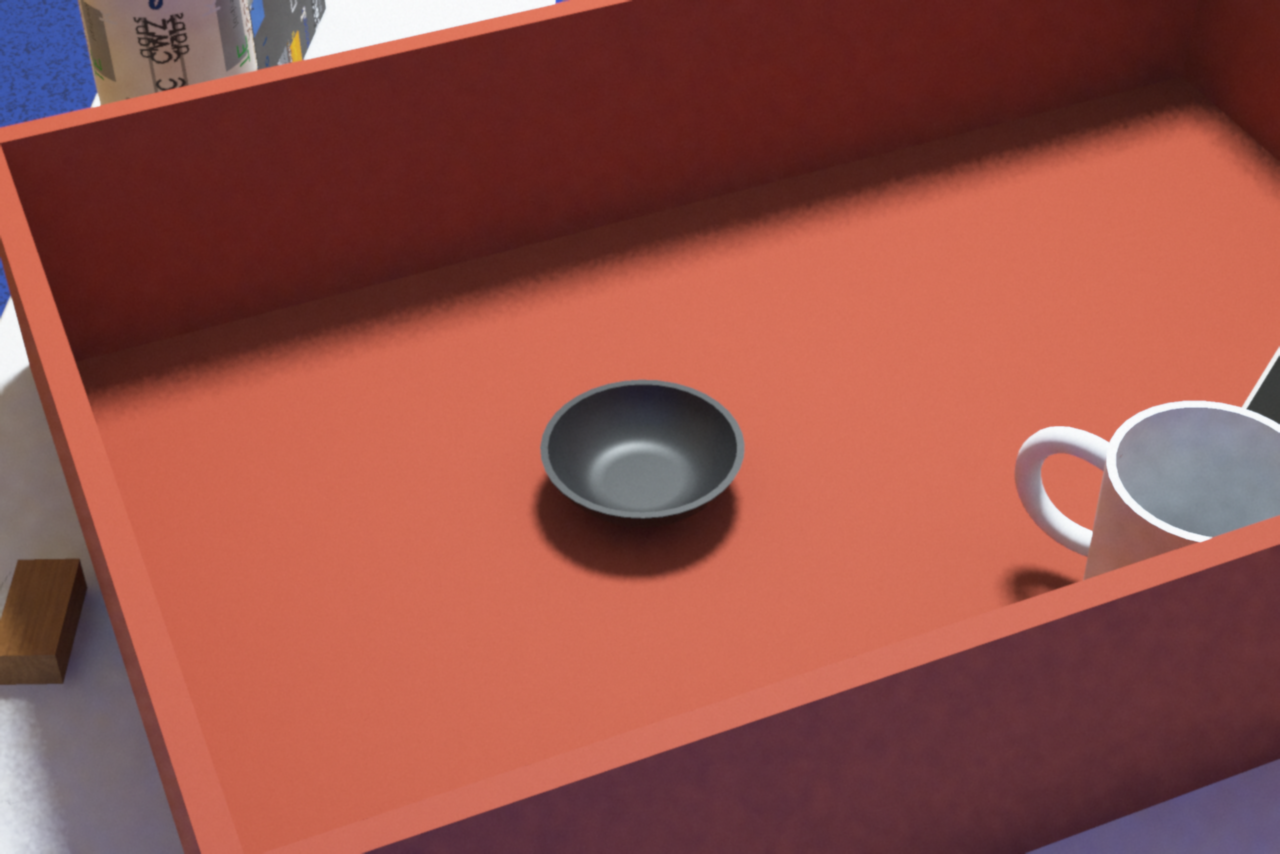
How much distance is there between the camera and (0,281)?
236.1 centimetres

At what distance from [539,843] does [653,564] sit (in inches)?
8.97

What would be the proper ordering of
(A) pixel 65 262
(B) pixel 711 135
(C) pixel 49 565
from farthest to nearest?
(B) pixel 711 135 > (A) pixel 65 262 > (C) pixel 49 565

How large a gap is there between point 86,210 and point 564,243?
0.728 ft

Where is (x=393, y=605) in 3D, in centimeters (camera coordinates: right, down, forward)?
(-9.5, 6.9, 80.9)

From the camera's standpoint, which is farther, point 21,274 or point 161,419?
point 161,419

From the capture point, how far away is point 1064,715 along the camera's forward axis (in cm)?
67.8

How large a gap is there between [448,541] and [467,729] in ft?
0.319

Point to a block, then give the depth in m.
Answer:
(40,620), 0.787 m

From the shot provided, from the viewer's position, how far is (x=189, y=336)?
0.931 metres

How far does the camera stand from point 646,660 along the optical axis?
787 millimetres

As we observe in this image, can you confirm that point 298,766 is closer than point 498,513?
Yes

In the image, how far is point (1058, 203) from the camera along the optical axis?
99.9 centimetres

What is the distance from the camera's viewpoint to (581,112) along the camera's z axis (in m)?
0.943

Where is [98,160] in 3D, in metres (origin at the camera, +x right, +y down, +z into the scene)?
(-0.222, -0.109, 0.861)

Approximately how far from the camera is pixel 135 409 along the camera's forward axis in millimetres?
895

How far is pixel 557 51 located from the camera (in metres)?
0.917

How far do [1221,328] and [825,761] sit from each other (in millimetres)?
380
